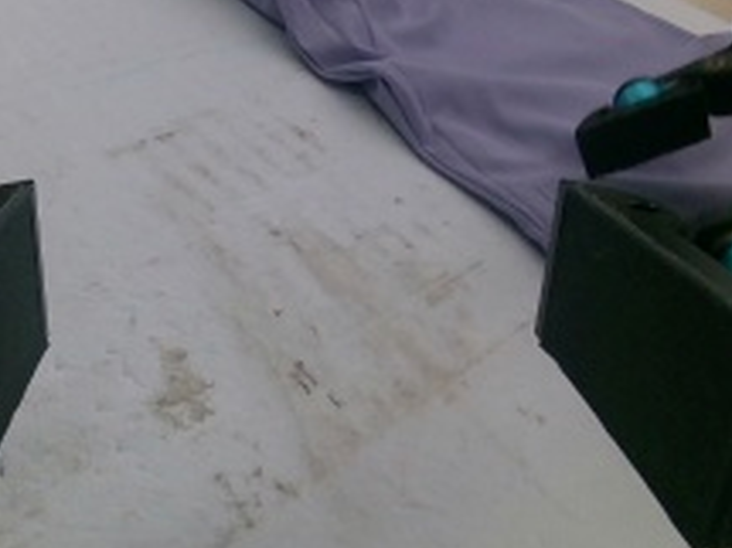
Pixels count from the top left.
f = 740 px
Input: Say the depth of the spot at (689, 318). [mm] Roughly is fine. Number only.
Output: 86
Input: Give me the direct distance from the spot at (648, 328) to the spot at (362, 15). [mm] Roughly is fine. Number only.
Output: 232
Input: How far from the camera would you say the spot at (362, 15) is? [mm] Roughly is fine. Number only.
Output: 294
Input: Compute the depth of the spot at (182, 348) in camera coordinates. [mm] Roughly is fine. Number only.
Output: 181
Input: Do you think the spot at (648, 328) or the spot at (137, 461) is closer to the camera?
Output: spot at (648, 328)
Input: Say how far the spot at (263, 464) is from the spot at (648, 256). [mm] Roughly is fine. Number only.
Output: 103
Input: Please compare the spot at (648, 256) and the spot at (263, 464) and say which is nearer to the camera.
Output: spot at (648, 256)
